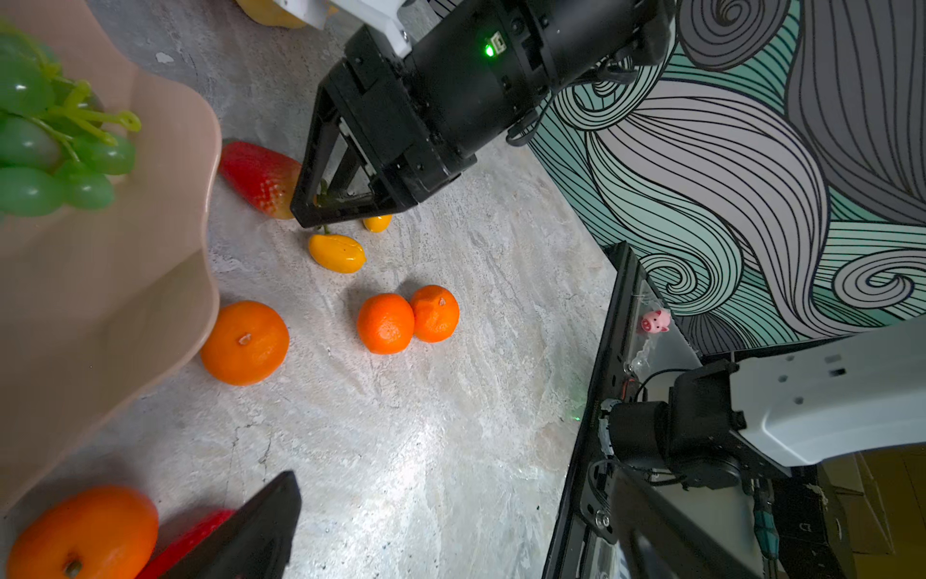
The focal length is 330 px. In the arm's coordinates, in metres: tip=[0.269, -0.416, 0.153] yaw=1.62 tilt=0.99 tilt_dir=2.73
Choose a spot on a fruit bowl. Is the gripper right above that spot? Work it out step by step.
Fruit bowl: pixel (107, 286)
Going straight down, the gripper lands at: (324, 460)
Gap right in the picture ≈ -0.113 m
Gap up in the picture ≈ 0.072 m
Picture right, in the arm's axes = (cos(yaw), sin(yaw)) = (cos(1.62), sin(1.62)) = (-0.049, 0.999)
Picture up, in the arm's axes = (-sin(yaw), cos(yaw)) = (-0.999, -0.049)
Move = gap right · picture right + gap up · picture up = -0.113 · (-0.049, 0.999) + 0.072 · (-0.999, -0.049) = (-0.066, -0.116) m
New position = tip + move = (0.269, -0.416) + (-0.066, -0.116) = (0.203, -0.532) m
Distance to move = √((-0.066)² + (-0.116)²) = 0.133 m
Lined up (within 0.02 m)? 0.133 ≥ 0.02, so no
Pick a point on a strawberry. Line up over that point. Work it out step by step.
Strawberry: pixel (262, 173)
Going straight down, the gripper lands at: (324, 460)
Gap right in the picture ≈ -0.066 m
Gap up in the picture ≈ 0.154 m
Picture right, in the arm's axes = (cos(yaw), sin(yaw)) = (cos(1.62), sin(1.62)) = (-0.049, 0.999)
Picture up, in the arm's axes = (-sin(yaw), cos(yaw)) = (-0.999, -0.049)
Move = gap right · picture right + gap up · picture up = -0.066 · (-0.049, 0.999) + 0.154 · (-0.999, -0.049) = (-0.151, -0.073) m
New position = tip + move = (0.269, -0.416) + (-0.151, -0.073) = (0.118, -0.489) m
Distance to move = √((-0.151)² + (-0.073)²) = 0.168 m
Lined up before moving (within 0.02 m)? 0.168 ≥ 0.02, so no
